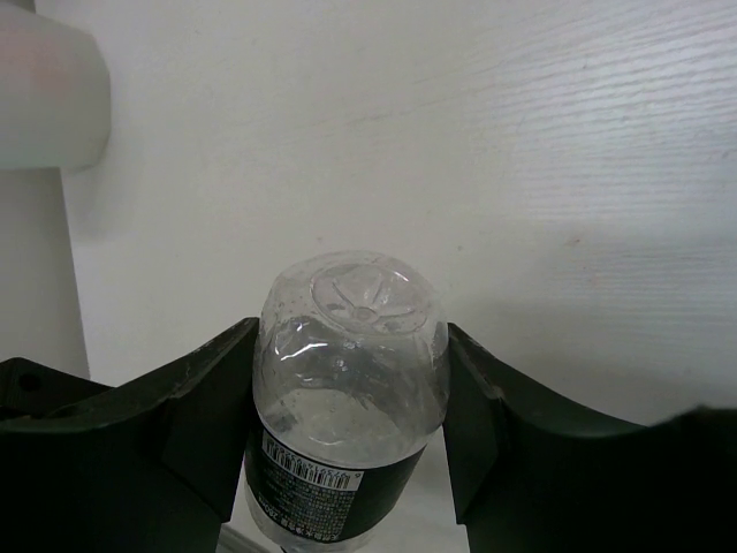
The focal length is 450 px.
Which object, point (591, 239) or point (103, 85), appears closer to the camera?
point (591, 239)

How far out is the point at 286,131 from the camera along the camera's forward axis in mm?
355

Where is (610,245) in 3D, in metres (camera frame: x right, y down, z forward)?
(0.120, -0.018, 0.221)

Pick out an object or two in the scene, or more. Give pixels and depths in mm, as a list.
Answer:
- black label (331, 493): 118 mm

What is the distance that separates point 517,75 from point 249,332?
0.198 meters

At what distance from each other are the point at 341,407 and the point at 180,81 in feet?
1.432

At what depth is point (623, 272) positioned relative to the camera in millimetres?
219

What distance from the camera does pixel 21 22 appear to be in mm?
491

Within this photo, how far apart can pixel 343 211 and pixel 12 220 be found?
60.8 cm

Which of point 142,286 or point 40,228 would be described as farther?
point 40,228

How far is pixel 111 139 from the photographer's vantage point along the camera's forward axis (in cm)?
55.2

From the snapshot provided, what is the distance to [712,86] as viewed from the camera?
189mm

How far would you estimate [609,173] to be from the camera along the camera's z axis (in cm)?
21.7

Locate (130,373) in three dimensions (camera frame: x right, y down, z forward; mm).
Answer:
(-325, 123, 610)

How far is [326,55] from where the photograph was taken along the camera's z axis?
0.318 m

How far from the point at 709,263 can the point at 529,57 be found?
0.437 ft

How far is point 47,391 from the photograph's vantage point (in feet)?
0.623

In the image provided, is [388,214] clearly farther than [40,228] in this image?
No
